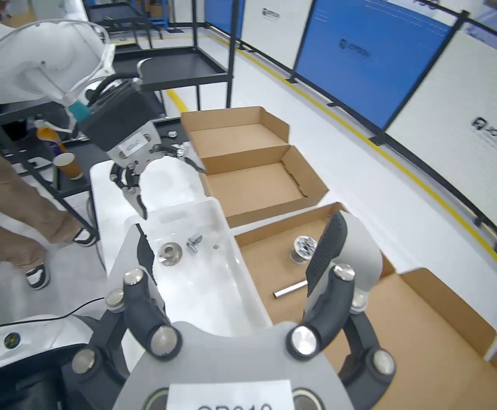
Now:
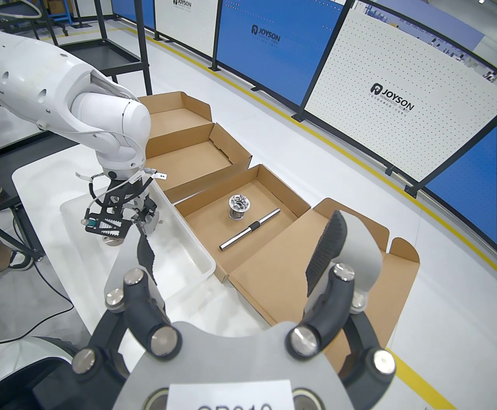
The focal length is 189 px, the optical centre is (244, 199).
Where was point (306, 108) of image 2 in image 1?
[387, 131]
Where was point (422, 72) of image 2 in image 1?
out of view
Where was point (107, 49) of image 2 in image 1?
[196, 57]
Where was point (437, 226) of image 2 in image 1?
out of view
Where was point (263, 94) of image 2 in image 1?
[340, 110]
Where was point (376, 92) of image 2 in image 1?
[477, 127]
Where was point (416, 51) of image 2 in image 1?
out of view
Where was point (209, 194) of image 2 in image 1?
[272, 227]
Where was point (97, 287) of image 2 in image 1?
hidden
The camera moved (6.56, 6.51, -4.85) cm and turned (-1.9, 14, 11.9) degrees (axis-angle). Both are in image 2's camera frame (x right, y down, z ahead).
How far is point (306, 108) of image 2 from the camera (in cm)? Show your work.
In image 1: (387, 131)
Lens distortion: too large to triangulate
Estimated depth ≈ 190.9 cm
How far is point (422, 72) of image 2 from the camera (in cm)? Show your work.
In image 1: out of view, so can't triangulate
Estimated depth ≈ 129.0 cm
